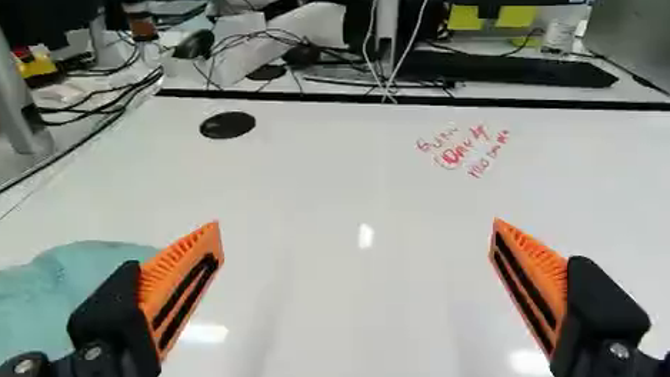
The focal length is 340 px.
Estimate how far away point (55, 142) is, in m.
0.535
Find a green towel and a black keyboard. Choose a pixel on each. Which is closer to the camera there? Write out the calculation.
Green towel: at (13, 313), depth ≈ 25.6 cm
Black keyboard: at (422, 64), depth ≈ 69.1 cm
Depths: 25.6 < 69.1
Closer to the camera: green towel
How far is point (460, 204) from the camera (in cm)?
41.4
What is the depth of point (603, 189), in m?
0.438
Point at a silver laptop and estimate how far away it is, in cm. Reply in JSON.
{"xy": [657, 0], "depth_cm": 65.2}
